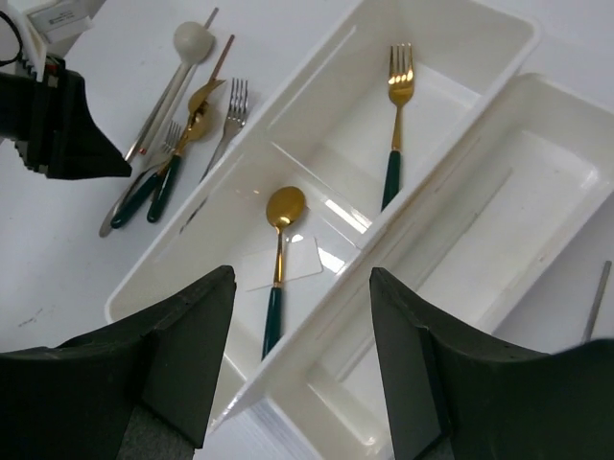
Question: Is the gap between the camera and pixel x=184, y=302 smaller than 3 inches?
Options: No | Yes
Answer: No

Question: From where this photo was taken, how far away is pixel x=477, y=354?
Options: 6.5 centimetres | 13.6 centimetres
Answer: 6.5 centimetres

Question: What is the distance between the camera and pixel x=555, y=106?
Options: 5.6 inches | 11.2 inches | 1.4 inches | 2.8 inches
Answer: 11.2 inches

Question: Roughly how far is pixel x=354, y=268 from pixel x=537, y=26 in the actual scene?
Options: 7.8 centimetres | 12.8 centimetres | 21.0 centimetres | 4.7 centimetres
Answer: 21.0 centimetres

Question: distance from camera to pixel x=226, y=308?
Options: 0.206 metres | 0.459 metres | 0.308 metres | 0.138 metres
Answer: 0.138 metres

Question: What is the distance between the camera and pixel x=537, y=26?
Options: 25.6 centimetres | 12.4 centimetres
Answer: 25.6 centimetres

